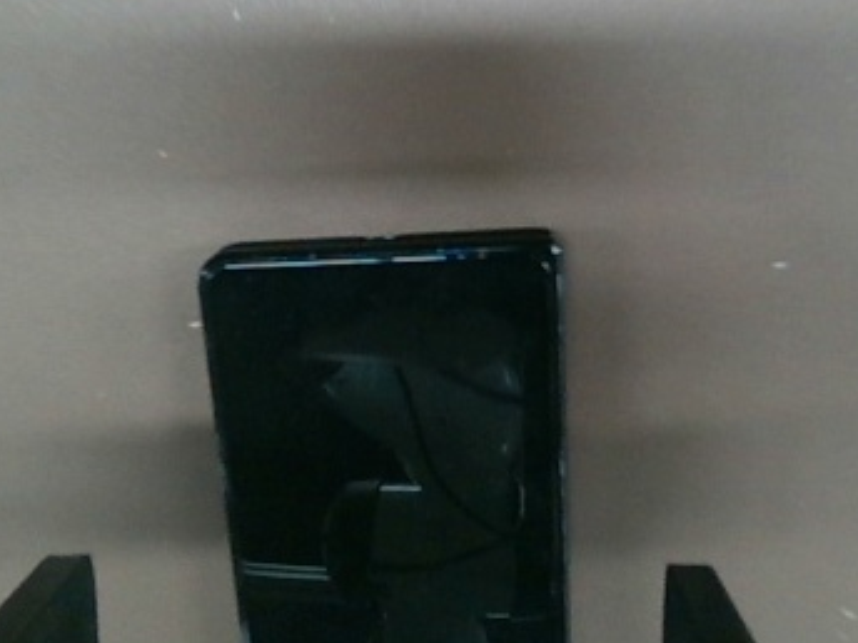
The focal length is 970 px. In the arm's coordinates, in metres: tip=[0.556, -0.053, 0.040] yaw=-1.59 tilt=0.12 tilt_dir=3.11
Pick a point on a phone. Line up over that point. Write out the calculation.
Phone: pixel (385, 482)
Where the gripper would land: (398, 487)
Error right in the image ≈ -0.002 m
Error up in the image ≈ 0.001 m
Image right, in the arm's axes = (cos(yaw), sin(yaw)) = (cos(-1.59), sin(-1.59)) = (-0.019, -1.000)
Image up, in the arm's axes = (-sin(yaw), cos(yaw)) = (1.000, -0.019)
Move = error right × image right + error up × image up = -0.002 × (-0.019, -1.000) + 0.001 × (1.000, -0.019) = (0.001, 0.002) m
Target = tip + move = (0.556, -0.053) + (0.001, 0.002) = (0.557, -0.051) m
Distance to move = √(0.001² + 0.002²) = 0.002 m
Already lined up (within 0.02 m)? 0.002 < 0.02, so yes
